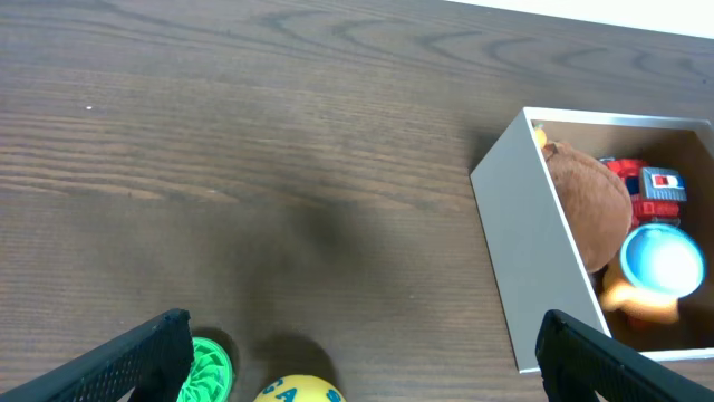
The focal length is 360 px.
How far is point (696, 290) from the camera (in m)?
0.321
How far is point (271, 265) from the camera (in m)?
0.294
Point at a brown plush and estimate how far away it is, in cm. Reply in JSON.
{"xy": [591, 189], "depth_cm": 27.3}
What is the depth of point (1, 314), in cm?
24.6
